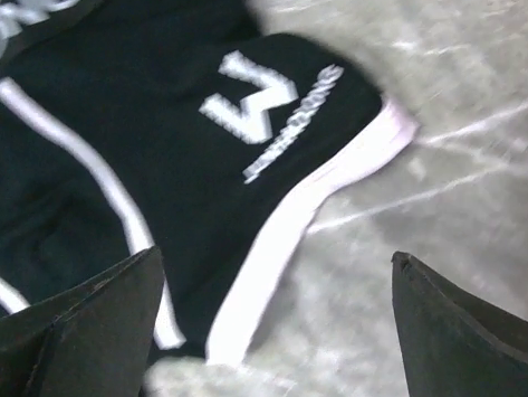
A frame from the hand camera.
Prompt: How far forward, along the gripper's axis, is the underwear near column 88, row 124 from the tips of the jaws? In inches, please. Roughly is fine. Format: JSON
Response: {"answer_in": 3}

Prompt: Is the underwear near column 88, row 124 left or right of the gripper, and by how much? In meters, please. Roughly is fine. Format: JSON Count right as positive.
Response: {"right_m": -0.09}

